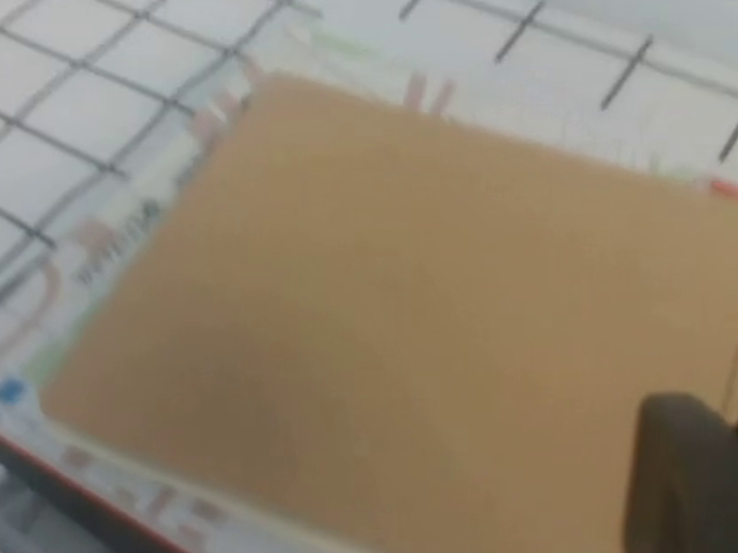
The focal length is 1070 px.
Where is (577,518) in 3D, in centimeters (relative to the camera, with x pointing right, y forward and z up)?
(4.7, 24.9, -5.5)

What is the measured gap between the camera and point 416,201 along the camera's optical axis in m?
0.310

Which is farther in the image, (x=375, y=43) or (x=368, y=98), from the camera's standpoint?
(x=375, y=43)

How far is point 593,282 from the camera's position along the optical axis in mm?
292

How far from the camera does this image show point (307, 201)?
0.309 m

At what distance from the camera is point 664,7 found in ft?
1.434

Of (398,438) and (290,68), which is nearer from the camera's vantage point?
(398,438)

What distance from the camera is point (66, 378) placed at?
0.268 metres

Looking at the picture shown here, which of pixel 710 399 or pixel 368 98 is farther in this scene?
pixel 368 98

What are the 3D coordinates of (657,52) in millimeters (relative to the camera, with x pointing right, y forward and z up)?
(116, 442, 91)

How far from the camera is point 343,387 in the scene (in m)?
0.268

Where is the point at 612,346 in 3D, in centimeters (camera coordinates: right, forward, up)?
(6.2, 27.9, -1.8)

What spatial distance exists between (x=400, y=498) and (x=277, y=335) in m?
0.055

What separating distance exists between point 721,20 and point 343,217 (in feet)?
0.678

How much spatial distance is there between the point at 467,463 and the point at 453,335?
3.7cm

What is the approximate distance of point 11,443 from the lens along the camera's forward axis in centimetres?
26.1

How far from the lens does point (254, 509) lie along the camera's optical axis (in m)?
0.249

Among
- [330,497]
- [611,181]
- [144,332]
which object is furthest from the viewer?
[611,181]

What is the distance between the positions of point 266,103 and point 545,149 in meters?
0.087

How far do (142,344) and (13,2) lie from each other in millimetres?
257

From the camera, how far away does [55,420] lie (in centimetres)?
26.1

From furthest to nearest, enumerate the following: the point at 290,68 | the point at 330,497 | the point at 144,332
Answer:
the point at 290,68 > the point at 144,332 > the point at 330,497
